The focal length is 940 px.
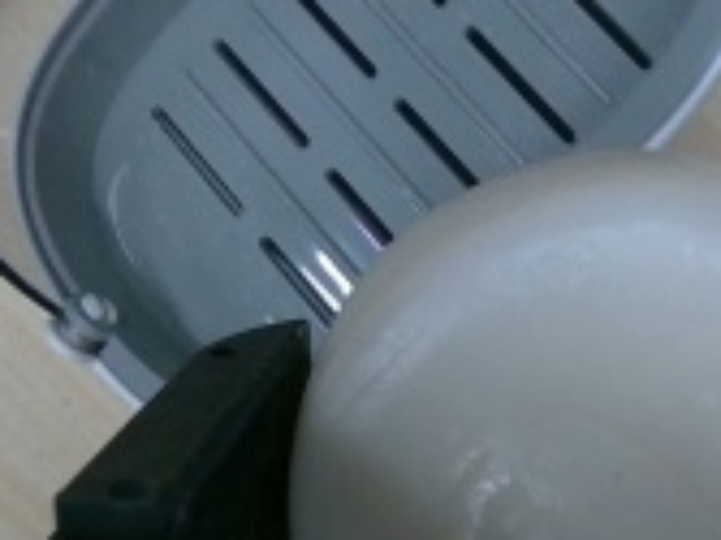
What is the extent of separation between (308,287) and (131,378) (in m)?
0.032

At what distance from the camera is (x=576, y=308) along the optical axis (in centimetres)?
7.0

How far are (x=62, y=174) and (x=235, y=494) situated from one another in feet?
0.353

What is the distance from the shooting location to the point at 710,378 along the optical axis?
0.221 feet

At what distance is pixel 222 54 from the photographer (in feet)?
0.562

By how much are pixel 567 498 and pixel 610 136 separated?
0.089 m

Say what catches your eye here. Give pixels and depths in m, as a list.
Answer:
- grey soap dish [347, 45]: 0.164 m
- round white soap [641, 494]: 0.069 m

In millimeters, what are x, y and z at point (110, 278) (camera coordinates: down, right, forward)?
(2, -41, 170)

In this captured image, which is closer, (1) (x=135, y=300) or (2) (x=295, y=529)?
(2) (x=295, y=529)

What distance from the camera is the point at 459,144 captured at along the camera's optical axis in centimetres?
15.8

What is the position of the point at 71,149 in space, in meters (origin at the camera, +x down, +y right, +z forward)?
(-0.020, -0.048, 0.173)

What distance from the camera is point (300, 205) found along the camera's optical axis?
0.544 feet

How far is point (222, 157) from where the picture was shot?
170 mm

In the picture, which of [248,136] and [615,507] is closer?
[615,507]

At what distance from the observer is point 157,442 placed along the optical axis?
0.077 m

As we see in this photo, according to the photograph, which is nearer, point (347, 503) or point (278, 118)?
point (347, 503)

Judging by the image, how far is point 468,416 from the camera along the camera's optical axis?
0.237 ft

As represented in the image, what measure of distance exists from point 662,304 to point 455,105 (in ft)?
0.309
